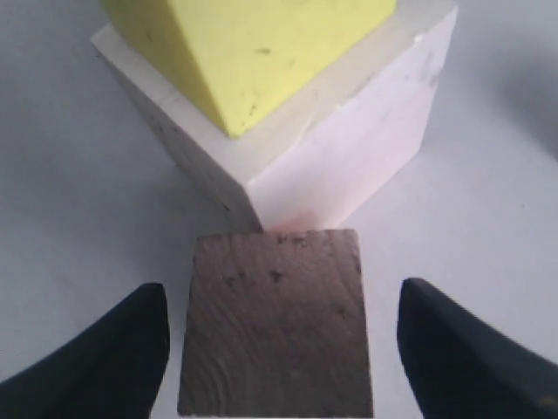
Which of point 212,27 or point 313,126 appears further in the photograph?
point 313,126

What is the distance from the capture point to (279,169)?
11.2 cm

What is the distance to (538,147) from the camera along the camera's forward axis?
184mm

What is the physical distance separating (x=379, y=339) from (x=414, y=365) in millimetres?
52

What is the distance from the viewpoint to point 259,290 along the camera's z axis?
0.398 feet

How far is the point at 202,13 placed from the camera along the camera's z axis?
0.080 metres

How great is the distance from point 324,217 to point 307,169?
0.044 metres

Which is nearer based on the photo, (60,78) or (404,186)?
(404,186)

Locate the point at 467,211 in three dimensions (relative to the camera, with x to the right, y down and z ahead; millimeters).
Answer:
(77, 7, 176)

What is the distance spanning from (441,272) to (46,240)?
0.567 ft

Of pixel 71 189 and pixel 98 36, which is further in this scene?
pixel 71 189

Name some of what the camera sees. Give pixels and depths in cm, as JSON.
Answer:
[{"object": "medium wood cube", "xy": [276, 324], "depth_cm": 11.6}]

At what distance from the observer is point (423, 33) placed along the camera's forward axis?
0.117m

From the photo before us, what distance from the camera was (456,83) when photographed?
205 millimetres

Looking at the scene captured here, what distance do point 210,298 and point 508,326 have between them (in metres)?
0.108

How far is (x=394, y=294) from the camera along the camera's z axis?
165 mm

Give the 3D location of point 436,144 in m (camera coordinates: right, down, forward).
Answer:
(0.070, -0.022, 0.192)

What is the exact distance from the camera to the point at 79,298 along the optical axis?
18.4cm
